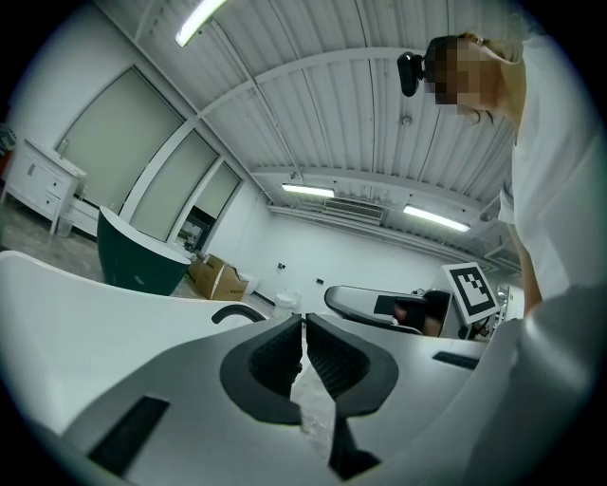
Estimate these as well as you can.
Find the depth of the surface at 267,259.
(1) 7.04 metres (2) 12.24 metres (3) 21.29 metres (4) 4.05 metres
(4) 4.05 metres
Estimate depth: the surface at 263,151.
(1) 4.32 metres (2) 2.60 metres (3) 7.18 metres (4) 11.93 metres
(2) 2.60 metres
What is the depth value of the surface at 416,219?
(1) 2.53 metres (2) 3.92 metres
(1) 2.53 metres
